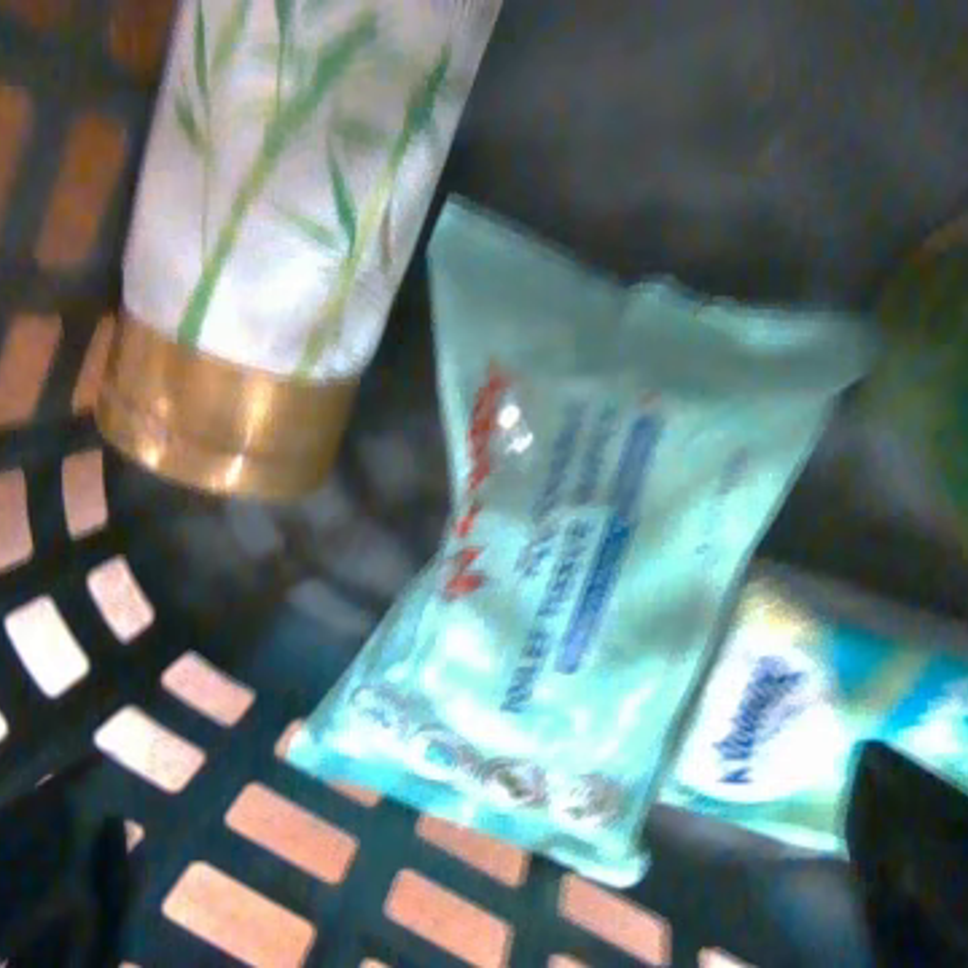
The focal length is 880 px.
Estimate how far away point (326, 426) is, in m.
0.169
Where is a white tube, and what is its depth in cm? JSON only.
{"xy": [289, 219], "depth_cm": 14.4}
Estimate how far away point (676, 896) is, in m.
0.195
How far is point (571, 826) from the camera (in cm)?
17.7
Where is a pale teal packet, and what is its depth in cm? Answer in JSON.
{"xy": [571, 609], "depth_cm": 16.2}
